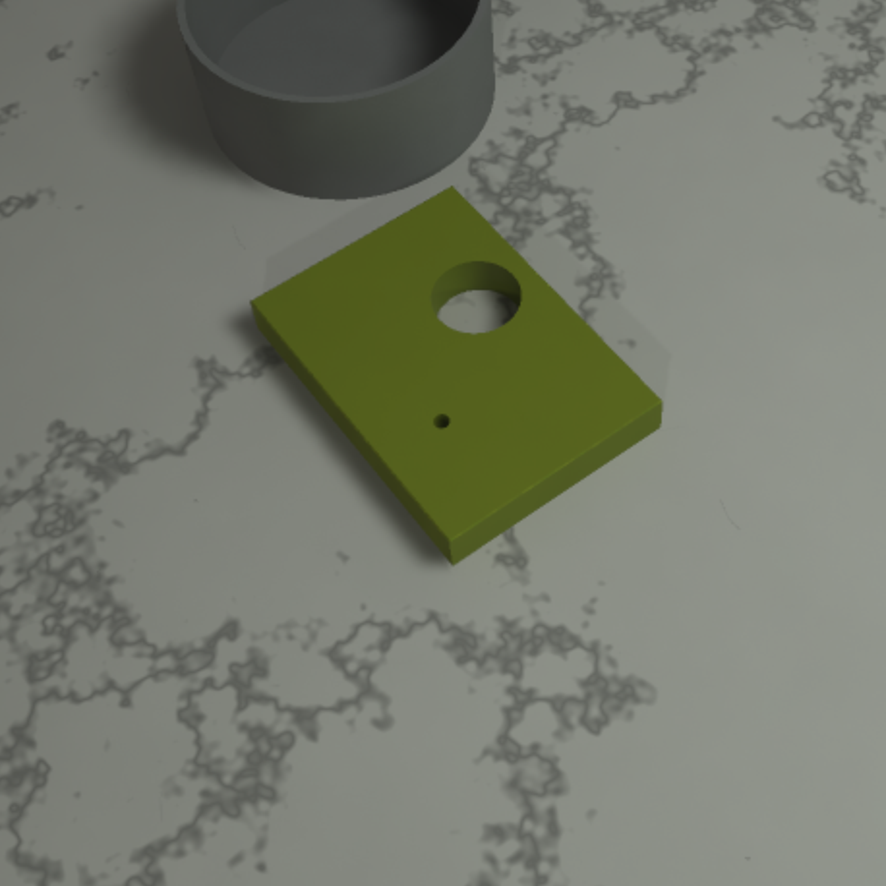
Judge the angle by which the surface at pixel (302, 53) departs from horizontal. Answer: 0°
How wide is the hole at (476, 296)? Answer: 29 millimeters
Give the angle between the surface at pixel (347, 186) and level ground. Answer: 89°
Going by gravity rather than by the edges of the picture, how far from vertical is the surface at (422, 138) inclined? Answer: 1°
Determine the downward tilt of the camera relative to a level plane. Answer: 57°
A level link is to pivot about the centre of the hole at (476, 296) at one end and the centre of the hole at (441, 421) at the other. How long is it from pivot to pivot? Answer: 48 millimeters
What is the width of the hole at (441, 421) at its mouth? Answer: 5 millimeters
